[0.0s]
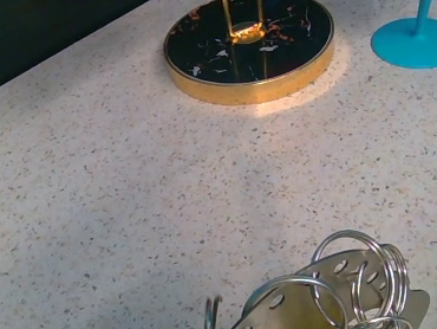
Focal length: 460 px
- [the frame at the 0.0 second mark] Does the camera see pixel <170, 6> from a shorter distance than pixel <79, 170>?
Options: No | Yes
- No
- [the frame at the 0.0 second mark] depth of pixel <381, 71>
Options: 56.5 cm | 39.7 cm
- 39.7 cm
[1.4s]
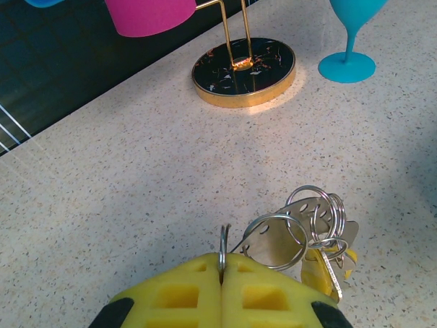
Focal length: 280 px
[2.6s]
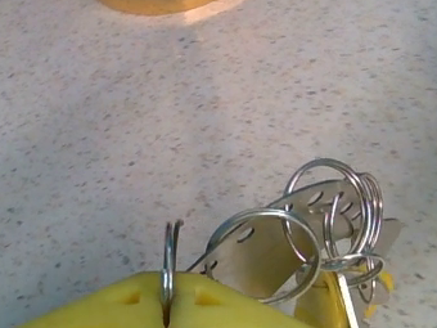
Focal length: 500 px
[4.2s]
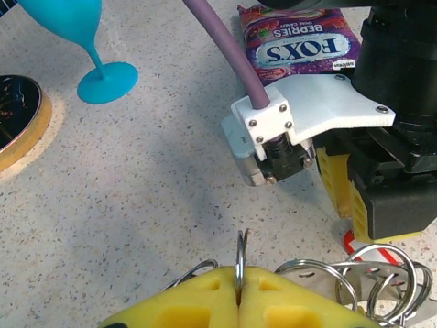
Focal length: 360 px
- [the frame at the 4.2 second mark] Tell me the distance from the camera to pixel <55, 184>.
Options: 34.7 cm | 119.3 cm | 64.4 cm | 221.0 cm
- 34.7 cm
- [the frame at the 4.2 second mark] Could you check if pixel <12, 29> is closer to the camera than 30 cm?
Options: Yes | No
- No
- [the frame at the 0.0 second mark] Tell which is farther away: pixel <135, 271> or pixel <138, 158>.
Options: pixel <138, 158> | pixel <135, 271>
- pixel <138, 158>
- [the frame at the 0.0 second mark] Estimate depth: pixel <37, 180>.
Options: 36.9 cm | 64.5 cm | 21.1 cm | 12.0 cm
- 36.9 cm
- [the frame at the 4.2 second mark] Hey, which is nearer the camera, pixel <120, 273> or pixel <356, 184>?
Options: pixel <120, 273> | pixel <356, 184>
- pixel <356, 184>
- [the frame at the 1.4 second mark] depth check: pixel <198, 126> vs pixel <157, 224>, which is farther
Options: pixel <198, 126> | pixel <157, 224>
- pixel <198, 126>
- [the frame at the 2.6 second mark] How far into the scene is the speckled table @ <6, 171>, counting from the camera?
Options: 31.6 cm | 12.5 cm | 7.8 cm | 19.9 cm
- 31.6 cm
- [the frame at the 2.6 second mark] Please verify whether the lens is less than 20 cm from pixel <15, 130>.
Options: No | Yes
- No
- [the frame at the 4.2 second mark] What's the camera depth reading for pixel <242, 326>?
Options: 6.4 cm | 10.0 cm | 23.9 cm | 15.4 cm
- 6.4 cm
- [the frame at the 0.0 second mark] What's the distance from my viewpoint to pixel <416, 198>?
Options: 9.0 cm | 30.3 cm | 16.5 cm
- 30.3 cm
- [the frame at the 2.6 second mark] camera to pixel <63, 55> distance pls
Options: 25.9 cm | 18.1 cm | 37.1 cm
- 37.1 cm
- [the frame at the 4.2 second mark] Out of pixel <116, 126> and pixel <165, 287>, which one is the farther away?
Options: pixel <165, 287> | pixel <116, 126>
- pixel <116, 126>
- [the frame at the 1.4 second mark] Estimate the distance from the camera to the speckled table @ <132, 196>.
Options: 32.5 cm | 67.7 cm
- 32.5 cm
